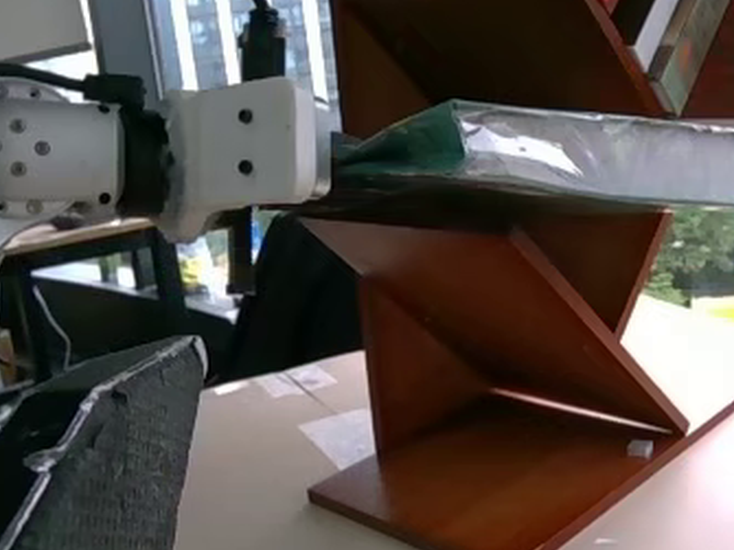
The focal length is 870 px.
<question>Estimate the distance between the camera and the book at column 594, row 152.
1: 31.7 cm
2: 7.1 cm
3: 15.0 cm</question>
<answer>1</answer>
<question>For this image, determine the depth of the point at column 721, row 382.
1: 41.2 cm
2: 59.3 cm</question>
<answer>2</answer>
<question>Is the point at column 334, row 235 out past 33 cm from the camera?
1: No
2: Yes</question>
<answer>2</answer>
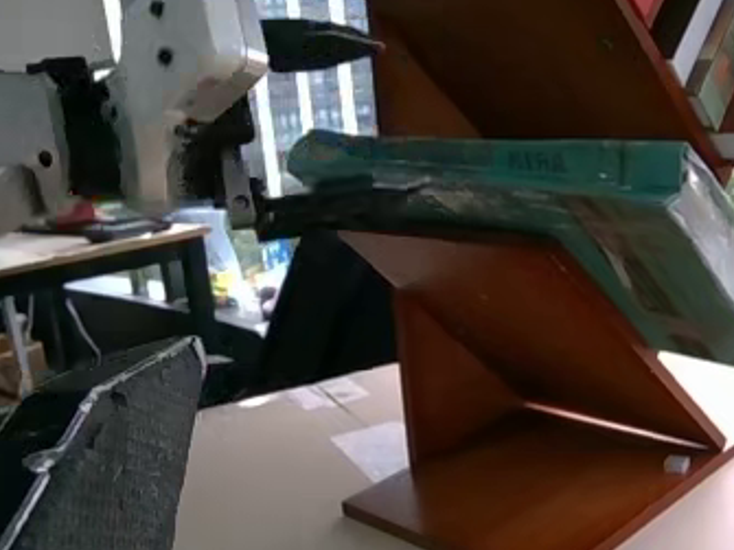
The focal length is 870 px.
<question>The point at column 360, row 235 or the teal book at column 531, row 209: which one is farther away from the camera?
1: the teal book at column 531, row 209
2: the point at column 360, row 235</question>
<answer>2</answer>
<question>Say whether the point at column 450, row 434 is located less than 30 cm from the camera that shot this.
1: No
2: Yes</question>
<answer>1</answer>
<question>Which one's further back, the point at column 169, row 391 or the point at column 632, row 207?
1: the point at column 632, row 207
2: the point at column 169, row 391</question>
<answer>1</answer>
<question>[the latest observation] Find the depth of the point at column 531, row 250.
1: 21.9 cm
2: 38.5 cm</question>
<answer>2</answer>
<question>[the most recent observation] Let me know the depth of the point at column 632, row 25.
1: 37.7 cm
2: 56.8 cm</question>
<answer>1</answer>
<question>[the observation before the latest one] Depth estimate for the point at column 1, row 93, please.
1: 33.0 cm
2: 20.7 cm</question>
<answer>1</answer>
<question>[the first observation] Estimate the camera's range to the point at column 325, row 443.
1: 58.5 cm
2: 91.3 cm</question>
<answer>1</answer>
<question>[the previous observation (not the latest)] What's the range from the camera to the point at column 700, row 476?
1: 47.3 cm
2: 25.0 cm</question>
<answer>1</answer>
